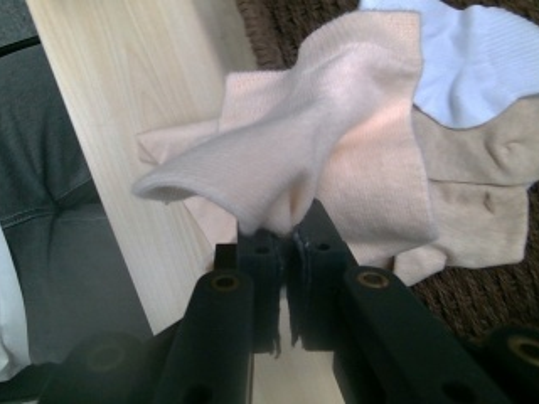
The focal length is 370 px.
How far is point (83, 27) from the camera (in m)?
0.312
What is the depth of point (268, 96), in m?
0.143
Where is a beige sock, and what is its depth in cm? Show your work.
Location: (480, 211)
Opposite edges: (461, 184), (461, 265)
Size in the image = 265 - 184 = 81 px
Actual size ≈ 5.8 cm
Distance from the camera = focal length * actual size / size in the image = 370 * 5.8 / 81 = 26.5 cm
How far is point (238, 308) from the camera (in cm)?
6.6
